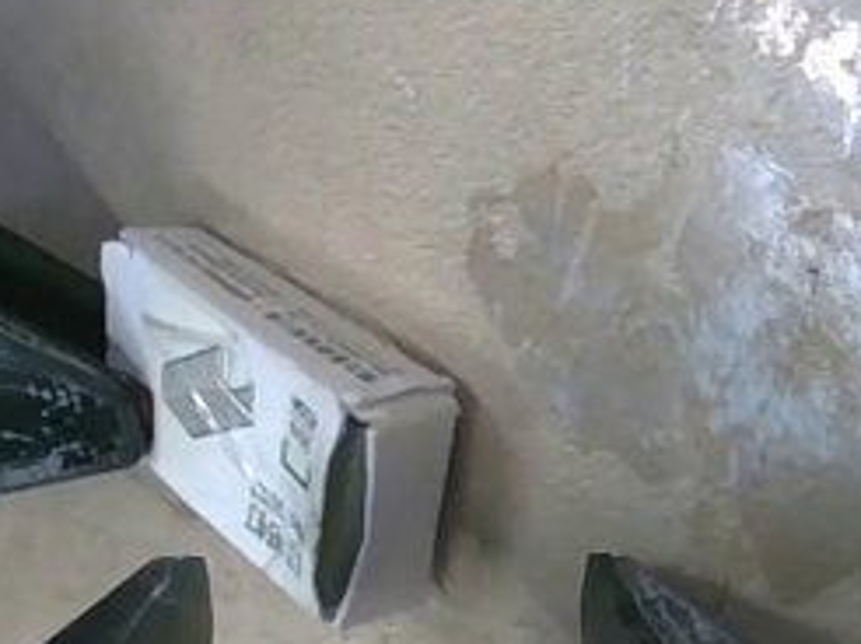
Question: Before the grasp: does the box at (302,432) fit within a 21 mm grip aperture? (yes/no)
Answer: No.

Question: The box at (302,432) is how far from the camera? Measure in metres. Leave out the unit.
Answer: 0.161

